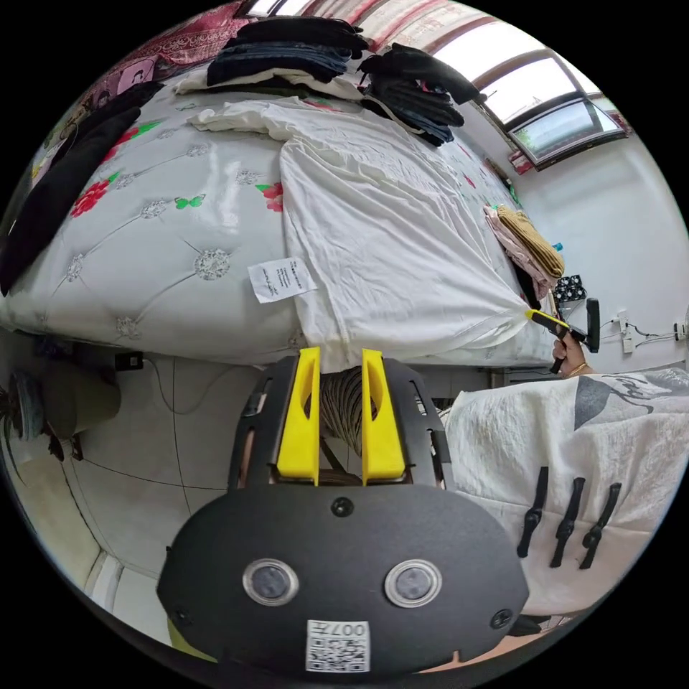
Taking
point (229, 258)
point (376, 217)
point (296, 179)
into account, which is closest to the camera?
point (229, 258)

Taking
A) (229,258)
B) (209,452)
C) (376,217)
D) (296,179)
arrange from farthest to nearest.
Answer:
(209,452) > (376,217) > (296,179) > (229,258)

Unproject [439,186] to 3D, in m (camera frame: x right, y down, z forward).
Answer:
(0.216, -0.384, 0.349)

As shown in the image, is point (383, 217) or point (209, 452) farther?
point (209, 452)

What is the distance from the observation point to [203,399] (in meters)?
0.717

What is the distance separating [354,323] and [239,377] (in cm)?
78.3

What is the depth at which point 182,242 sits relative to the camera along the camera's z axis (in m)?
0.132

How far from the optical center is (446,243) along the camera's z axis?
0.985 feet

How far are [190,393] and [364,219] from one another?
901 millimetres

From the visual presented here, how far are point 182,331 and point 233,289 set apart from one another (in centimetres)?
6.1

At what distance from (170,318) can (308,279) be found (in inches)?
5.21

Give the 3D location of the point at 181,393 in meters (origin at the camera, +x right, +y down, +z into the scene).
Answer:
(-0.705, 0.181, 0.677)

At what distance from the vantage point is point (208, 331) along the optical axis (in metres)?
0.153

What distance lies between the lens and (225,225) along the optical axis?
0.152 m

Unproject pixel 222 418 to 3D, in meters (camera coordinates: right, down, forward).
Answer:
(-0.534, 0.286, 0.742)

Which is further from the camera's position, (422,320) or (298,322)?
(422,320)

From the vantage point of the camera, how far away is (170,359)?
2.232 feet

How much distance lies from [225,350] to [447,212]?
45.4cm

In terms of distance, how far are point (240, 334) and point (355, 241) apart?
16.2cm

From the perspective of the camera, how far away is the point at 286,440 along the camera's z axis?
0.069 metres

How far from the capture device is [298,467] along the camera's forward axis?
6.1 centimetres

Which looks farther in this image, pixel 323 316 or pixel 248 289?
pixel 323 316

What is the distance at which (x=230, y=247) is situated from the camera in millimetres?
152
